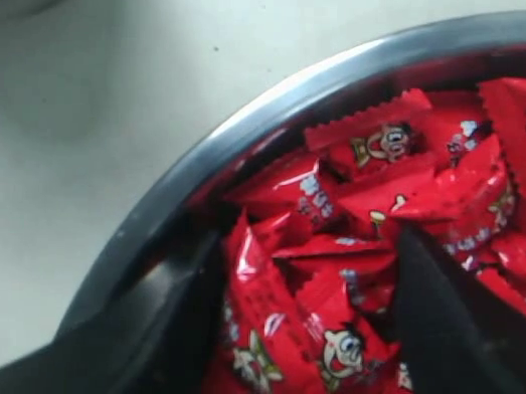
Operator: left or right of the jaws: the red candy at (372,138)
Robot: right
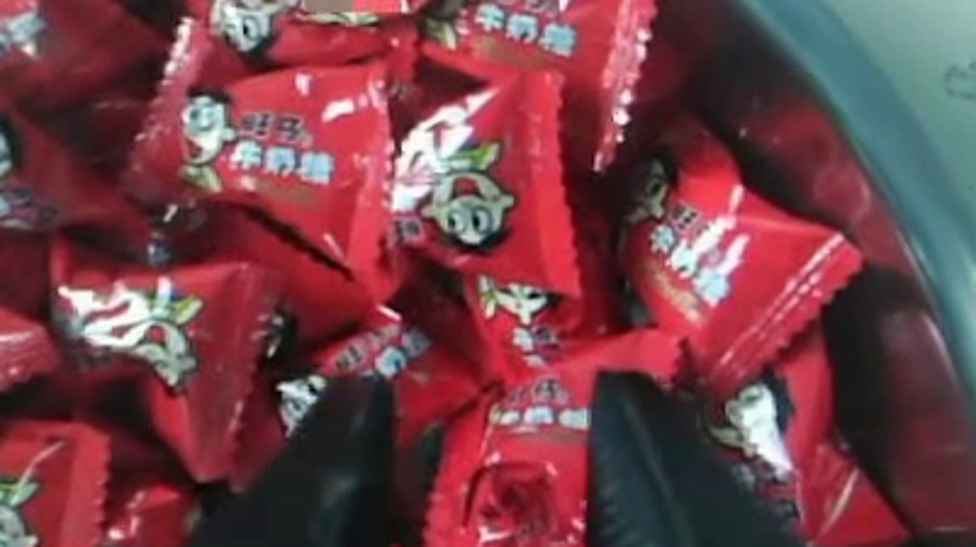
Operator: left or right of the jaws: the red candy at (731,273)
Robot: right
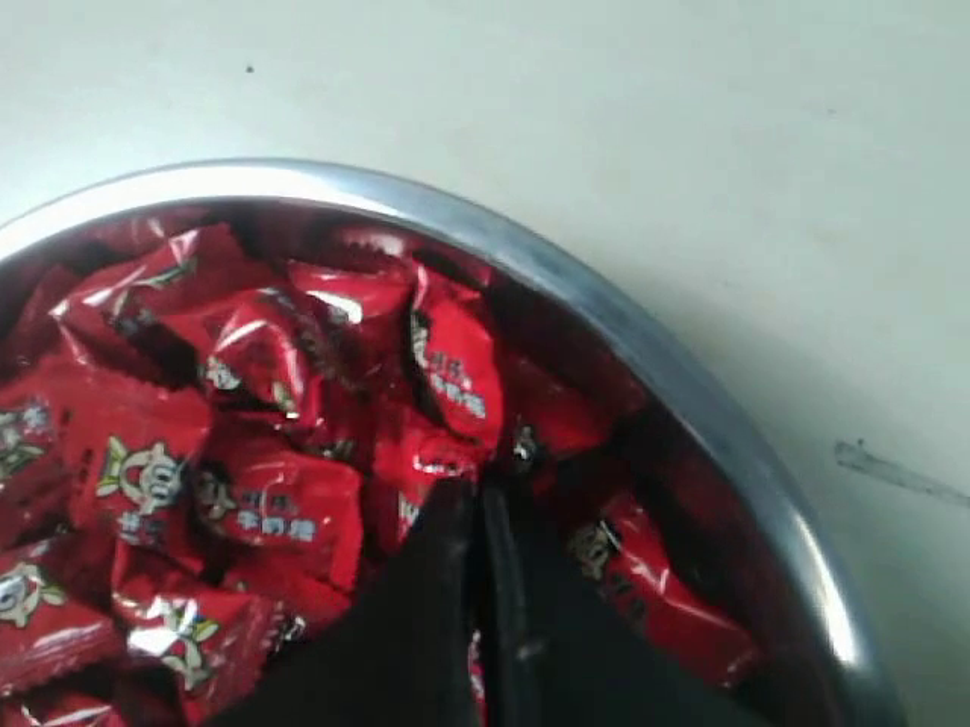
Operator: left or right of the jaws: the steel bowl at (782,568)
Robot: right
